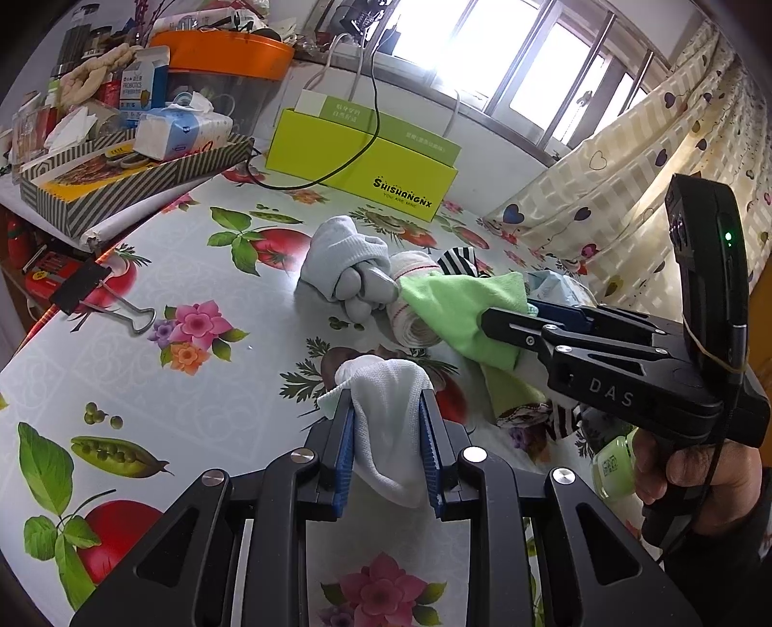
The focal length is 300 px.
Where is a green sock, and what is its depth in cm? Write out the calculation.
Location: (451, 303)
Endpoints: (465, 275), (465, 356)
Size in pixels = 356 - 275 = 81 px
Actual size ≈ 5.2 cm
Distance = focal length × actual size / size in pixels = 300 × 5.2 / 81 = 19.3 cm
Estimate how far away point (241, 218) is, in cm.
24.8
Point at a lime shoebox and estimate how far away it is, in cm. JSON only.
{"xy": [392, 175], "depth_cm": 39.1}
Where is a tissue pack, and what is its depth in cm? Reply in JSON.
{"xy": [167, 133], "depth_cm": 24.0}
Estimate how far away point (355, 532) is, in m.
0.110
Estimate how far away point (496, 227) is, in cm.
61.0
